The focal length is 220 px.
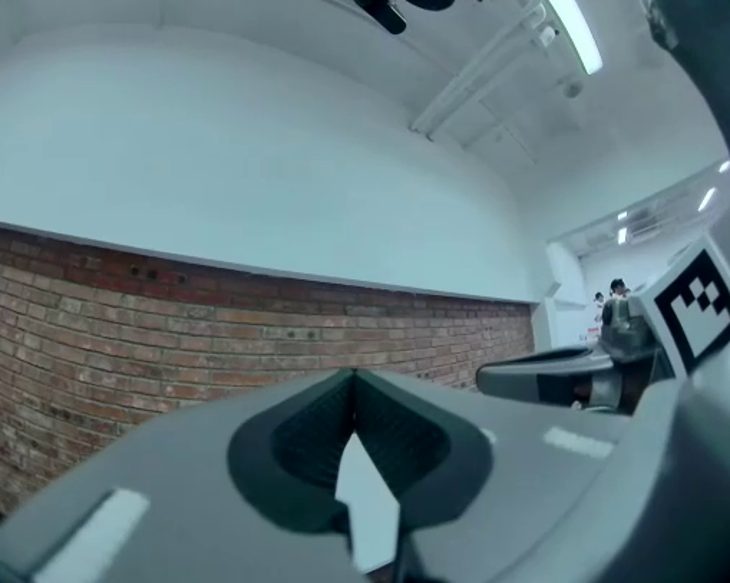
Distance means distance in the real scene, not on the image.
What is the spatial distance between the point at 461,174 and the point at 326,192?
1.24 metres

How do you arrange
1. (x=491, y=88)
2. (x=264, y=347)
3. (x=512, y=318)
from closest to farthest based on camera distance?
(x=264, y=347) → (x=491, y=88) → (x=512, y=318)

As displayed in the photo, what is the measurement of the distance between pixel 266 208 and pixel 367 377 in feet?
2.48

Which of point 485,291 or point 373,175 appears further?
point 485,291

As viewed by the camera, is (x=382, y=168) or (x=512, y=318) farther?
(x=512, y=318)

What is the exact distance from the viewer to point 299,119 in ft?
2.63

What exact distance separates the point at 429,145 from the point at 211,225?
58.42 inches

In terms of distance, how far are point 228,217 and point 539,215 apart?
2802 mm

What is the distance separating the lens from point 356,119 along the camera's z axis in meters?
0.99

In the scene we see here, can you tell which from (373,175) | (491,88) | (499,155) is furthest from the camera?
(499,155)

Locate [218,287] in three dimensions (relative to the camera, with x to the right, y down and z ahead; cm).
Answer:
(-52.7, -0.5, 69.1)

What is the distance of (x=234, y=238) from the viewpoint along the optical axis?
61.8cm

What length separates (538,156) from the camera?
1856 mm

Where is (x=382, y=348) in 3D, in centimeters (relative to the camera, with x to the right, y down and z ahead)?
(8.1, 26.9, 100.7)

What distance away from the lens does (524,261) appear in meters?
1.84

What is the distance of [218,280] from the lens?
0.69 metres

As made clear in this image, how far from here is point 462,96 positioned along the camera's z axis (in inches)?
47.44

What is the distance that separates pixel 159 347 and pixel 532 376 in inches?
36.10

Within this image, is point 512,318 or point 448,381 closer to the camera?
point 448,381

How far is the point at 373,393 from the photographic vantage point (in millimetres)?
94

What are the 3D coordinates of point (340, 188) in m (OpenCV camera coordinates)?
(-0.104, -0.444, 0.861)

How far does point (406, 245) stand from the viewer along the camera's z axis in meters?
1.00

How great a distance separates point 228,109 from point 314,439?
113.2 centimetres
